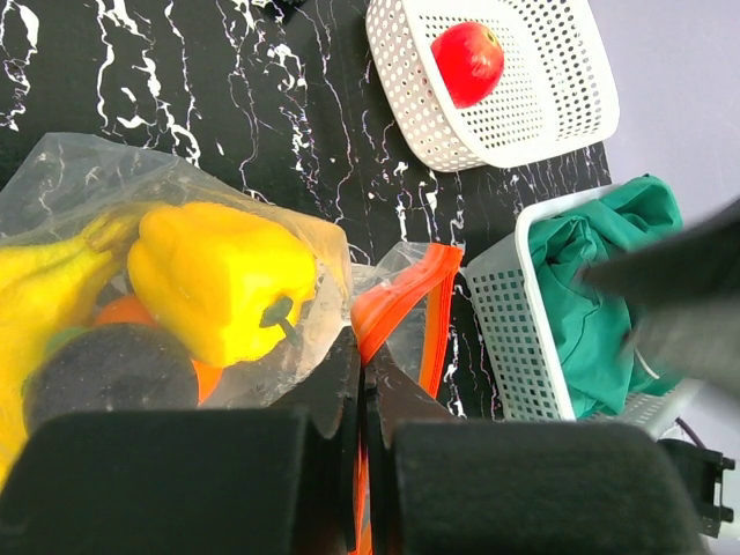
Tell me the distance from the viewpoint to pixel column 343, row 212. In millimeters, please.
About 403 mm.
Distance from the dark round fruit at pixel column 110, row 376 to pixel column 31, row 274 (millimeters)?
About 72 mm.
the depth at the yellow pepper at pixel column 220, row 279 (millimeters)?
About 233 mm.
